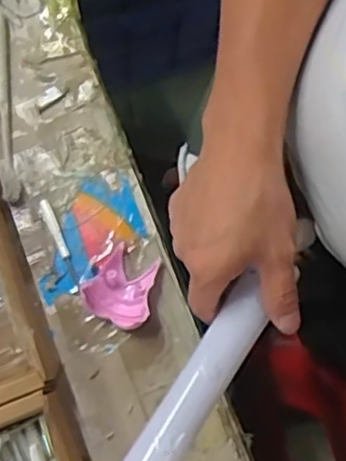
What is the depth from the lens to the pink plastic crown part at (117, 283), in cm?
49.7
